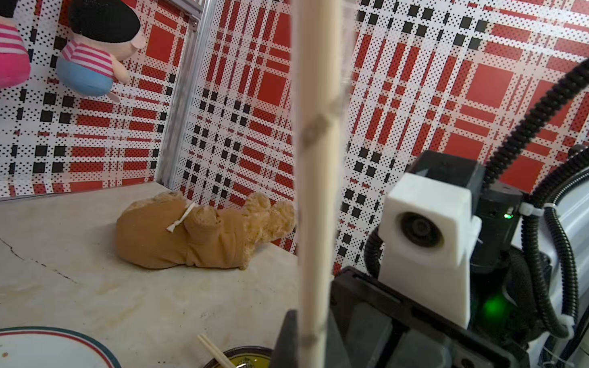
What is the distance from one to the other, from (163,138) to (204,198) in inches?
7.85

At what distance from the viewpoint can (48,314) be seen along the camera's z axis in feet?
1.10

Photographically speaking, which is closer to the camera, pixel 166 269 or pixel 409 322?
pixel 409 322

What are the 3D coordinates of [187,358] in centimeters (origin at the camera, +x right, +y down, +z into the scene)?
(-12.6, 19.3, 33.9)

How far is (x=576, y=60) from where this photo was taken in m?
0.49

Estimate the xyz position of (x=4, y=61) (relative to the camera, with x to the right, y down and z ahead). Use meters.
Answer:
(-0.385, -0.154, 0.373)

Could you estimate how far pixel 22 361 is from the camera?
0.27 meters

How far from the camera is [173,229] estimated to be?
436 millimetres

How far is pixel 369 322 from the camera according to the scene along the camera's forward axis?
0.461ft

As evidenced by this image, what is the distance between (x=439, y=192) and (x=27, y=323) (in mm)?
433

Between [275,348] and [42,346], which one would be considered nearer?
[275,348]

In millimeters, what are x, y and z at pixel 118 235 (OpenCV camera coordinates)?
(-269, 73, 435)

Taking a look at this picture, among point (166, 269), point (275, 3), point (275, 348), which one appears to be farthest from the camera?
point (275, 3)

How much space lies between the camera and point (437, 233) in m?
0.11

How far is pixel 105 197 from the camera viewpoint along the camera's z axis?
0.61 meters

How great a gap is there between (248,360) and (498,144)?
592mm

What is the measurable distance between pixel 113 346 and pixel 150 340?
3.7 centimetres

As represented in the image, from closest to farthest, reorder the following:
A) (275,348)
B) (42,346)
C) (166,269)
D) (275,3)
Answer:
(275,348), (42,346), (166,269), (275,3)

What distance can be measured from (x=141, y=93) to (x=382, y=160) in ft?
2.02

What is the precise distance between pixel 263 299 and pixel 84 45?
51.2 centimetres

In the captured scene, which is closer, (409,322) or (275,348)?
(275,348)

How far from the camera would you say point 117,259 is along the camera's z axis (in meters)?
0.45

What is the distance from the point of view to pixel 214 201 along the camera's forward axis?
81.2 cm
